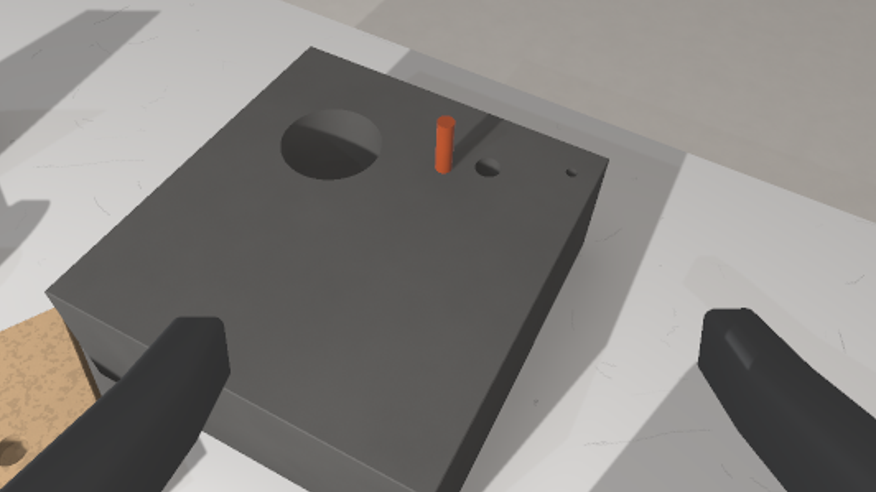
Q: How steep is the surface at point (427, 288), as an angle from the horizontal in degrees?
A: ~0°
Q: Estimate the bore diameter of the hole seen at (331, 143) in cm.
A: ~5 centimetres
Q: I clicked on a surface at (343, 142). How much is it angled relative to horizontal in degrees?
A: ~90°
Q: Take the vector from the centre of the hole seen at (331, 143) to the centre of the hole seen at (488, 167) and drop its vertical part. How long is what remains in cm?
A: ~8 centimetres
